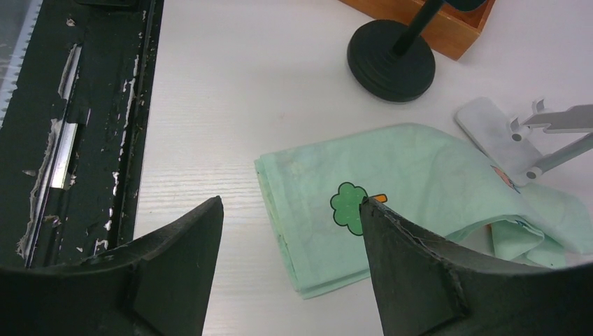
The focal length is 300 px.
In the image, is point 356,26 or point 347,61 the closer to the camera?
point 347,61

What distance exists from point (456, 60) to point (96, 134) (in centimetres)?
44.3

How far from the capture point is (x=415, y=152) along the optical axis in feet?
1.057

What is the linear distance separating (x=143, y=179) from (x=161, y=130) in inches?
2.20

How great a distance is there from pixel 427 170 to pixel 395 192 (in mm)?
40

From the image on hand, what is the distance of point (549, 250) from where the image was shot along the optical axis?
296 millimetres

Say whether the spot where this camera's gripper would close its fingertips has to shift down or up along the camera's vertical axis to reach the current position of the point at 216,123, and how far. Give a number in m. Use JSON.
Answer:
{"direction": "up", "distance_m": 0.066}

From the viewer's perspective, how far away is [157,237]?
0.093m

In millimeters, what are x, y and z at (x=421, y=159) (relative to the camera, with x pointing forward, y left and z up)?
(318, -133, 10)

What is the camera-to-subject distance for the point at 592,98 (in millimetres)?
411

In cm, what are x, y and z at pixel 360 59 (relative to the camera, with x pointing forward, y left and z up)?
(35.5, -7.7, 12.9)

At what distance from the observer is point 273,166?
0.306 meters

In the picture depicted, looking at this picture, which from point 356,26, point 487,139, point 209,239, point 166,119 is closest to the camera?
point 209,239

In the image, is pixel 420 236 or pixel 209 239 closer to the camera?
pixel 420 236

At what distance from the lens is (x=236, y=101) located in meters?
0.342

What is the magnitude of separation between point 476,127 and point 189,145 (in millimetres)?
330

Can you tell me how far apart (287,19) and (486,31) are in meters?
0.291

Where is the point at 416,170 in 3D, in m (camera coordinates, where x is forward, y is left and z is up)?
(0.317, -0.128, -0.001)

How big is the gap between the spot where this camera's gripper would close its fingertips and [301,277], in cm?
14.3

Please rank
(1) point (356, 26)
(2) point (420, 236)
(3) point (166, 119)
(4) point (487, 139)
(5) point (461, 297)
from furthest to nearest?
1. (1) point (356, 26)
2. (4) point (487, 139)
3. (3) point (166, 119)
4. (2) point (420, 236)
5. (5) point (461, 297)

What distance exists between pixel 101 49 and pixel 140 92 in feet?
0.242

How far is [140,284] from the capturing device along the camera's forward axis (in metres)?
0.068

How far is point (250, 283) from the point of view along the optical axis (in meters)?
0.274

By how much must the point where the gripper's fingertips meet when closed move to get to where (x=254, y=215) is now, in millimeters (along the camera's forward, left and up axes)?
(147, 38, -29)

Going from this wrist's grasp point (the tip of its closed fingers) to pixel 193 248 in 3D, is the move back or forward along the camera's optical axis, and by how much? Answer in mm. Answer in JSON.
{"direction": "back", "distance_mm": 47}

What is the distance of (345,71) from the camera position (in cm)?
37.6

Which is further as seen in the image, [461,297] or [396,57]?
[396,57]
